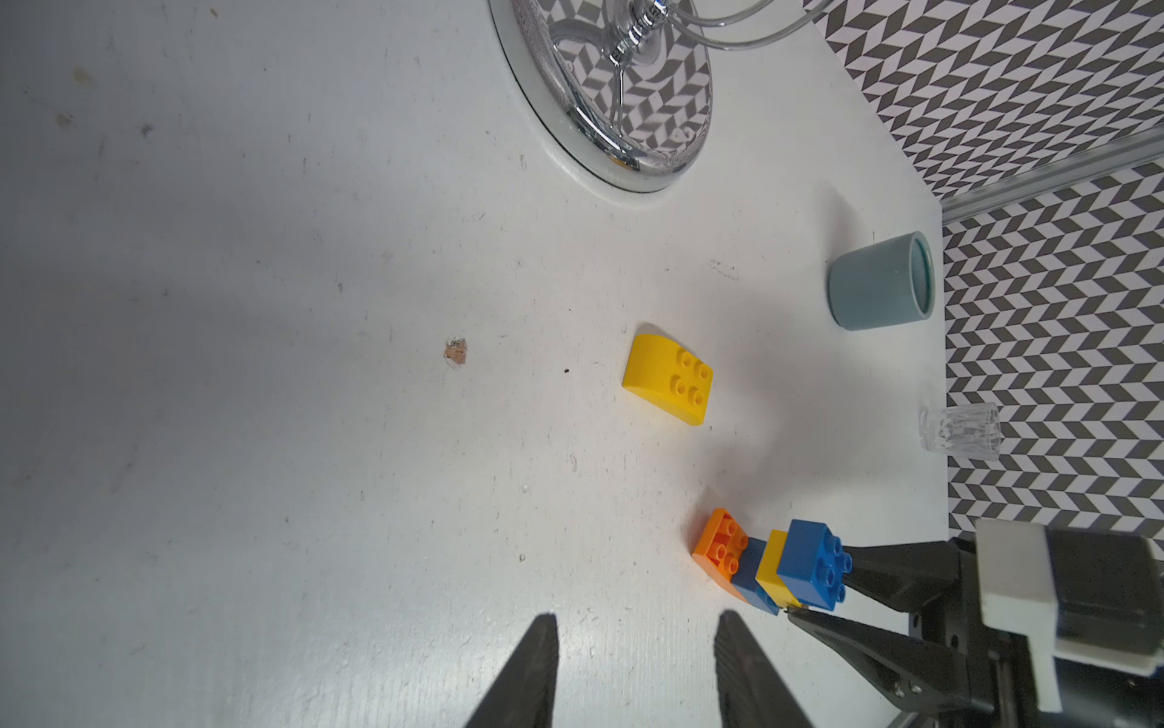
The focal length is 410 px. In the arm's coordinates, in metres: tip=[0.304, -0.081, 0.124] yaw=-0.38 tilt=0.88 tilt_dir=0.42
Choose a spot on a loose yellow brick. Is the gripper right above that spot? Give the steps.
Loose yellow brick: at (667, 381)
Spot straight below the gripper: (452, 535)
Gap right in the picture: about 0.114 m
Gap up in the picture: about 0.069 m
Picture right, in the arm's axes = (cos(yaw), sin(yaw)) = (cos(-0.38), sin(-0.38)) = (0.929, -0.371)
Picture up, in the arm's axes = (-sin(yaw), cos(yaw)) = (0.371, 0.929)
Move = gap right * picture right + gap up * picture up = 0.114 * (0.929, -0.371) + 0.069 * (0.371, 0.929) = (0.132, 0.022) m
New position = tip + move = (0.304, -0.081) + (0.132, 0.022) = (0.436, -0.059) m
Distance to move = sqrt(0.132^2 + 0.022^2) = 0.134 m
Lined up (within 0.02 m)? 0.134 >= 0.02, so no
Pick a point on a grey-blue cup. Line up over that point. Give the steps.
Grey-blue cup: at (881, 290)
Spot straight below the gripper: (452, 535)
Gap right in the picture: about 0.365 m
Gap up in the picture: about 0.166 m
Picture right, in the arm's axes = (cos(yaw), sin(yaw)) = (cos(-0.38), sin(-0.38)) = (0.929, -0.371)
Picture up, in the arm's axes = (-sin(yaw), cos(yaw)) = (0.371, 0.929)
Move = gap right * picture right + gap up * picture up = 0.365 * (0.929, -0.371) + 0.166 * (0.371, 0.929) = (0.401, 0.019) m
New position = tip + move = (0.304, -0.081) + (0.401, 0.019) = (0.705, -0.062) m
Distance to move = sqrt(0.401^2 + 0.019^2) = 0.401 m
Lined up before moving (within 0.02 m)? 0.401 >= 0.02, so no
